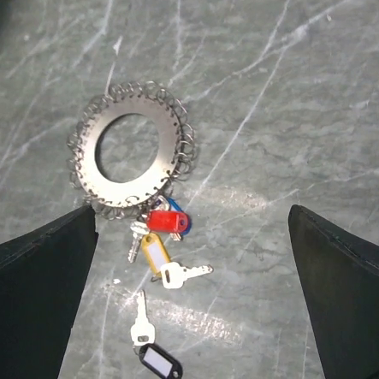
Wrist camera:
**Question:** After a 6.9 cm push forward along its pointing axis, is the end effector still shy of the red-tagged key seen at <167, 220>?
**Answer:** yep

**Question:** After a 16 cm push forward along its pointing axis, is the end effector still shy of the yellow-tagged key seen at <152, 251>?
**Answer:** nope

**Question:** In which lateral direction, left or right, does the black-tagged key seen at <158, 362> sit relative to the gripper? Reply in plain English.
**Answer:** With respect to the fingers, the black-tagged key seen at <158, 362> is located on the left.

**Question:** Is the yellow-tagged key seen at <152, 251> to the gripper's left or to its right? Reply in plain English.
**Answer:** With the gripper as reference, the yellow-tagged key seen at <152, 251> sits to the left.

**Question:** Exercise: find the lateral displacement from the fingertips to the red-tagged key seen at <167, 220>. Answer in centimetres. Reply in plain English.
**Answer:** The left/right gap between the gripper fingers and the red-tagged key seen at <167, 220> measures 3.2 cm to the left.

